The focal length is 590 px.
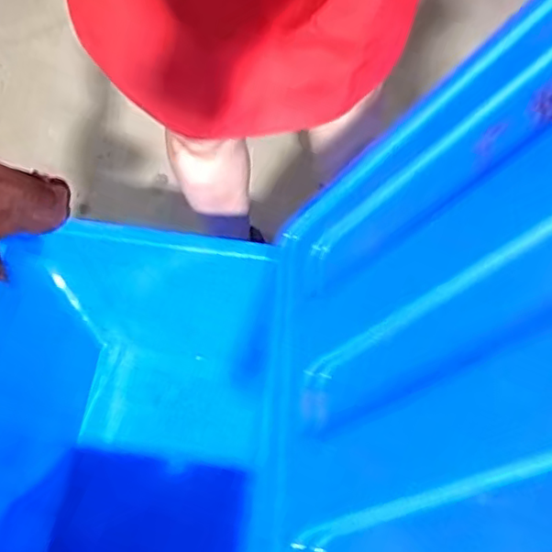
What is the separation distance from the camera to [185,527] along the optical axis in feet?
2.92

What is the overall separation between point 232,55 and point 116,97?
2.218 ft

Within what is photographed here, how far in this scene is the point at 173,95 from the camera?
2.128ft

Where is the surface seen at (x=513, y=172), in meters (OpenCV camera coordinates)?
(0.170, -0.071, 0.436)

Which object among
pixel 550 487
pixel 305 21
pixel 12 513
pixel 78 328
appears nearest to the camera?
pixel 550 487

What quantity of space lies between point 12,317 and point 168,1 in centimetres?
39.9

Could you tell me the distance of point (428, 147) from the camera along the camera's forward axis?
53.3 centimetres

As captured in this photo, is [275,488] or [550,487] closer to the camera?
[550,487]

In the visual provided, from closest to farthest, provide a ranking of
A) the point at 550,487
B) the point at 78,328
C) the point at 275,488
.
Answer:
the point at 550,487 → the point at 275,488 → the point at 78,328

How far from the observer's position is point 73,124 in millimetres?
1273

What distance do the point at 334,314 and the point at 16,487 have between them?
530 mm

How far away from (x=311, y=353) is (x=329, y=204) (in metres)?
0.17

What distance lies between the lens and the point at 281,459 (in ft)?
1.62

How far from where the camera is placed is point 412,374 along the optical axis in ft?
1.42

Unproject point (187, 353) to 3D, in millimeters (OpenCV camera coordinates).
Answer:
(-155, 138, 1018)

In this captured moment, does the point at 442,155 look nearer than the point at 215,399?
Yes

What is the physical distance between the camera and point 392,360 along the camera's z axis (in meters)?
0.46

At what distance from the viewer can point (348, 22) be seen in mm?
608

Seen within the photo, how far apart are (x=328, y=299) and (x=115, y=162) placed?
76.0cm

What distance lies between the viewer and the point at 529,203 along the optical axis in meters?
0.41

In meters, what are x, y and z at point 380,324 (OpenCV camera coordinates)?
(0.086, 0.041, 0.484)

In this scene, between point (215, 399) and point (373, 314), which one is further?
point (215, 399)

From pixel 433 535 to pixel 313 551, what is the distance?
0.11 m
